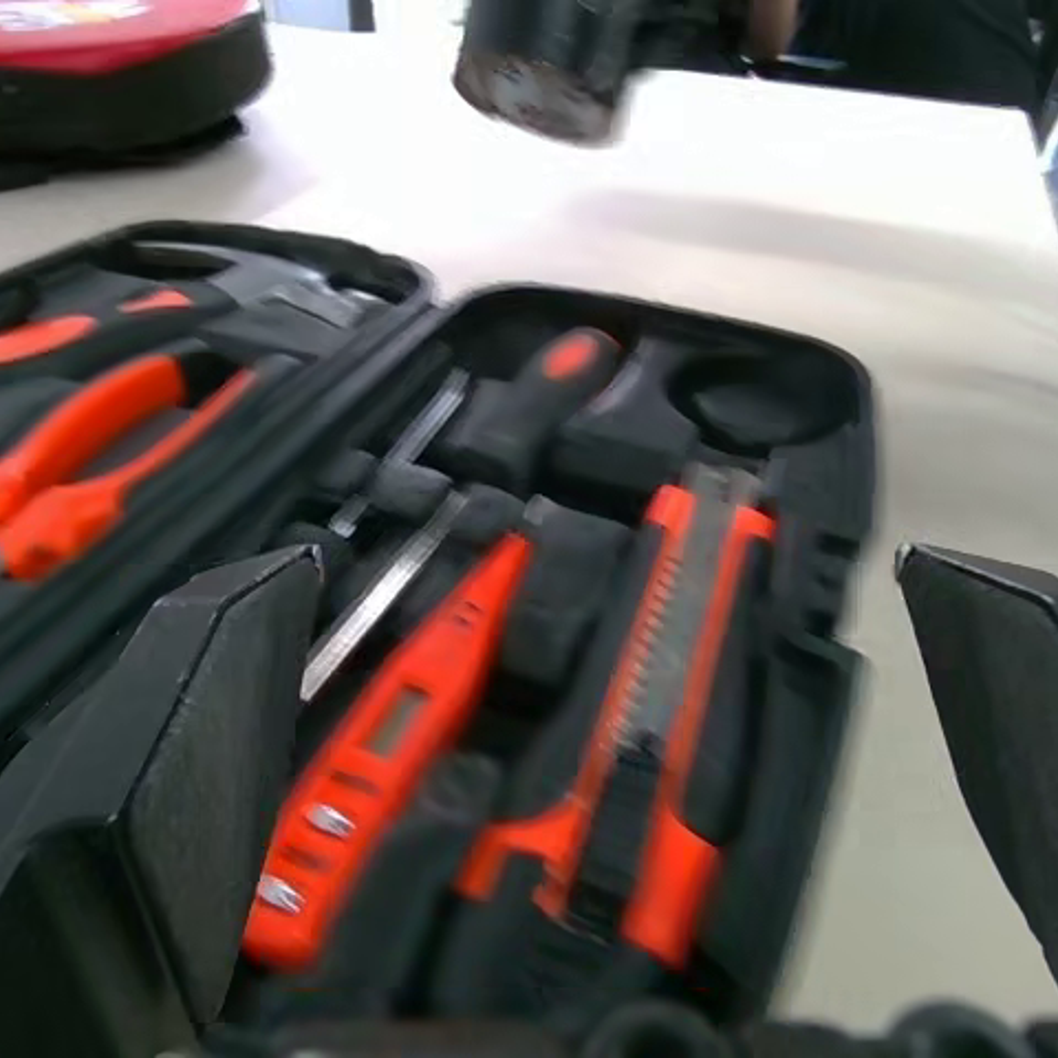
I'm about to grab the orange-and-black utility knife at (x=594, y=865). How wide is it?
About 3.7cm across.
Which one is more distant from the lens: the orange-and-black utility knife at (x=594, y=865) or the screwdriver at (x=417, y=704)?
The screwdriver is the farther one.
